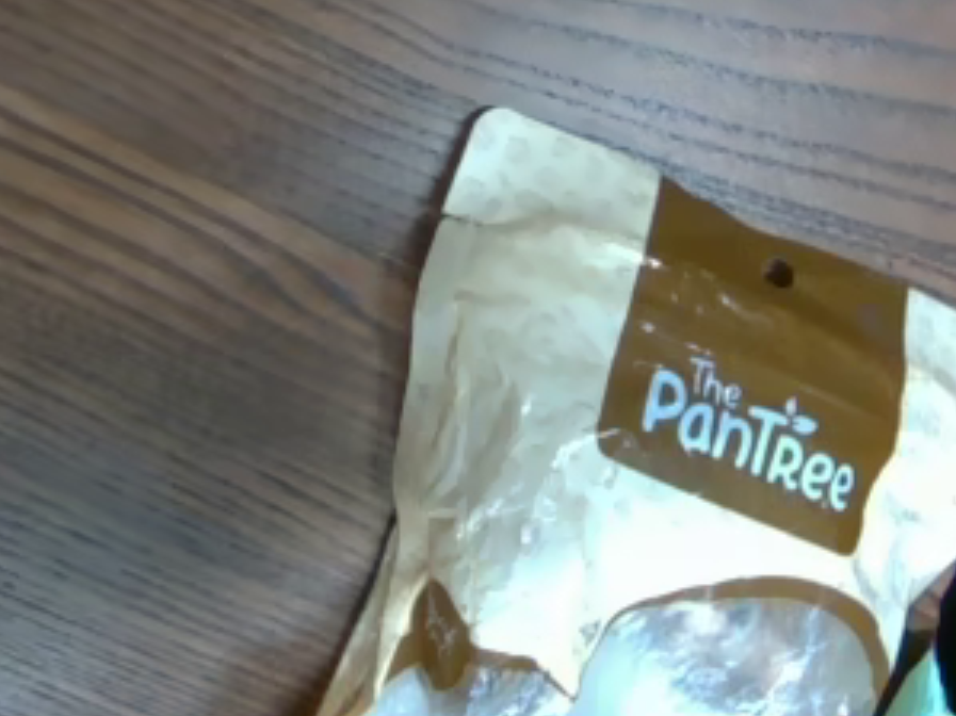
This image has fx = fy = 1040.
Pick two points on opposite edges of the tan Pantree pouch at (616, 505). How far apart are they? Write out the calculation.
True size ≈ 12.5 cm
Endpoints: (396, 447), (925, 587)
Apparent size = sqrt((925 - 396)^2 + (587 - 447)^2) = 547 px
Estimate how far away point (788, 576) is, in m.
0.22
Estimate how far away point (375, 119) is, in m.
0.23
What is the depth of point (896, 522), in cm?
22.8
